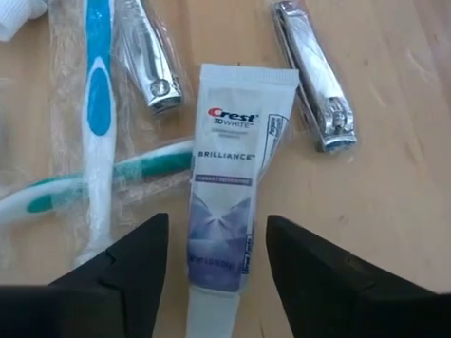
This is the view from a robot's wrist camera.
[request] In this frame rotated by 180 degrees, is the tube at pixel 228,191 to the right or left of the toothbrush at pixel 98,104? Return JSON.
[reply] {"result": "left"}
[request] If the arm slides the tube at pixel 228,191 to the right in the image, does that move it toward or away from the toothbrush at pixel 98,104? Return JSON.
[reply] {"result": "away from"}
